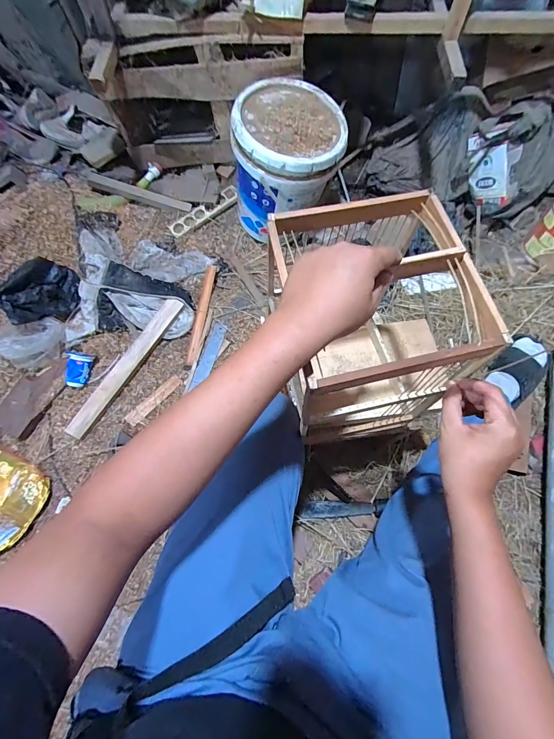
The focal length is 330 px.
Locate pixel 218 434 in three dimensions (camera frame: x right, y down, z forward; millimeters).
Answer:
(-51, 56, 289)

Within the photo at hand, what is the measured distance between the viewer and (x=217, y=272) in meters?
1.07

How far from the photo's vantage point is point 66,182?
1204 millimetres

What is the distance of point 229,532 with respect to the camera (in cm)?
42.2

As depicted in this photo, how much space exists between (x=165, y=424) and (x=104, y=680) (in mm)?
310

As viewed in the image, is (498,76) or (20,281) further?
(498,76)

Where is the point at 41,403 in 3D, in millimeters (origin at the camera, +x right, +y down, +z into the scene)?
(-625, 91, 888)

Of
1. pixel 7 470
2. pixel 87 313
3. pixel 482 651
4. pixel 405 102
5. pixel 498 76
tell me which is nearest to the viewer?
pixel 482 651

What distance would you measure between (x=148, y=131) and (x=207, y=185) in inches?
14.30

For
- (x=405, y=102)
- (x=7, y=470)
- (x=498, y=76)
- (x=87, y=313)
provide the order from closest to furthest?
(x=7, y=470), (x=87, y=313), (x=498, y=76), (x=405, y=102)

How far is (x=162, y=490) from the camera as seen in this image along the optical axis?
27.9 centimetres

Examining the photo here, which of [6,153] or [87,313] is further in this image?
[6,153]

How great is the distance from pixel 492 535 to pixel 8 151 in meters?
1.80

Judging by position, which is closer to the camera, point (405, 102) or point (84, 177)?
point (84, 177)

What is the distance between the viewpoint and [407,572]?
1.572 ft

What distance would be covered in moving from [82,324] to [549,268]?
140.8cm

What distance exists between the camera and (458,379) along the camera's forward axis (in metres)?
0.42

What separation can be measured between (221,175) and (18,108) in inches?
35.36

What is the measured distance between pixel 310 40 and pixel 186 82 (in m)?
0.65

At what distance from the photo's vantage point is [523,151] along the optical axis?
1029 mm

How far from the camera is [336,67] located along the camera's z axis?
1326 millimetres

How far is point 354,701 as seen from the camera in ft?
1.16

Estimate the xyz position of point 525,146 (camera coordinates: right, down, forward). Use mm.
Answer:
(765, -687, 1029)
